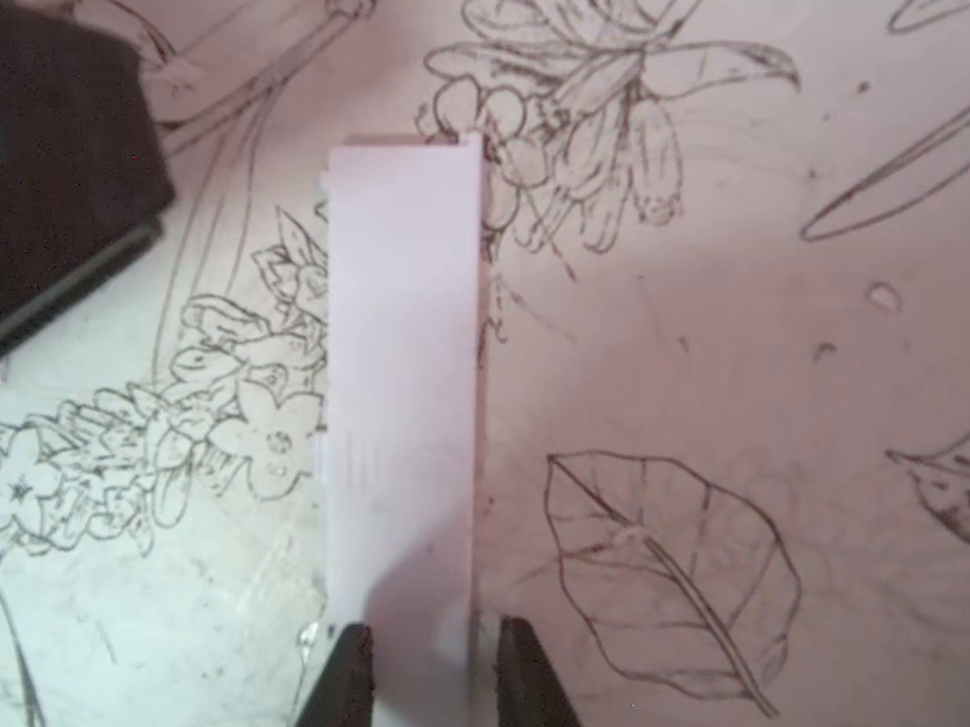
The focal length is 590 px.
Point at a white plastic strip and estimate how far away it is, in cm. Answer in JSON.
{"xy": [401, 190], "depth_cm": 9.5}
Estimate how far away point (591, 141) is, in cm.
9.0
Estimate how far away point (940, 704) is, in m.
0.088
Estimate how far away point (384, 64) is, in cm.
9.4
